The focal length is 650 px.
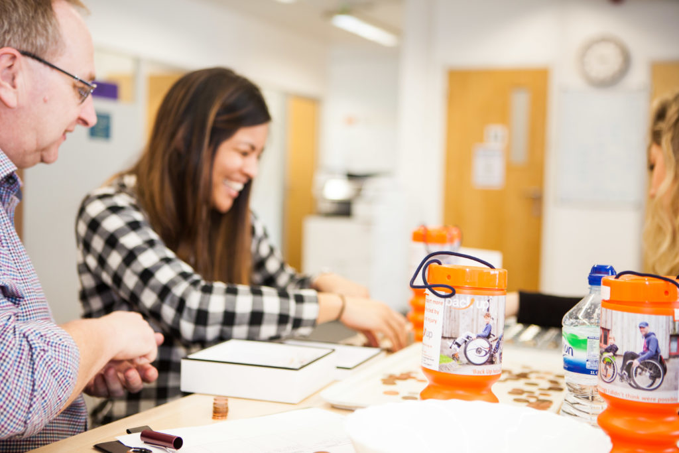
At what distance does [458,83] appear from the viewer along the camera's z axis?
18.2ft

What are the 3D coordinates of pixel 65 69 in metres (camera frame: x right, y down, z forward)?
(-0.44, -0.25, 1.04)

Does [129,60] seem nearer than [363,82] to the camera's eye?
Yes

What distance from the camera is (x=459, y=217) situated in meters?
5.64

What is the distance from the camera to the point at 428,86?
5.66 meters

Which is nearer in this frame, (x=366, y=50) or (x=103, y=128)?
(x=103, y=128)

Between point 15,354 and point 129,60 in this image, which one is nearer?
point 15,354

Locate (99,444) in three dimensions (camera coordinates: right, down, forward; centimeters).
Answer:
(-33, 30, 88)

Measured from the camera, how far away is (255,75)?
6652 mm

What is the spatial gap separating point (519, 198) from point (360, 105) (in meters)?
3.15

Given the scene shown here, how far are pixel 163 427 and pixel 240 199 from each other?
0.91 meters

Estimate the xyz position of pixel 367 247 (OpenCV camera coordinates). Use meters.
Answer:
(0.23, 0.17, 5.43)

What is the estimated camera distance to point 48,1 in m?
1.00

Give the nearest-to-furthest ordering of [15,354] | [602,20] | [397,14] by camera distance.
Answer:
1. [15,354]
2. [602,20]
3. [397,14]

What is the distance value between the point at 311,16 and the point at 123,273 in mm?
5554

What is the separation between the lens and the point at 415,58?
5.64 m

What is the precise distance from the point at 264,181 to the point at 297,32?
1.77m

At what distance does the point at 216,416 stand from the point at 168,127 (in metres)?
0.82

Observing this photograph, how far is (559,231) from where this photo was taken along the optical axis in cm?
534

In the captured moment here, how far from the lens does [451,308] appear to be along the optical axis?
0.85m

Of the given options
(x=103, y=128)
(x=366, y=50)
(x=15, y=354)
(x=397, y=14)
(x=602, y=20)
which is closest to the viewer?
(x=15, y=354)

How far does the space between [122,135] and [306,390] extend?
299 cm

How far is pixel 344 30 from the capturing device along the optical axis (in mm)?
7035
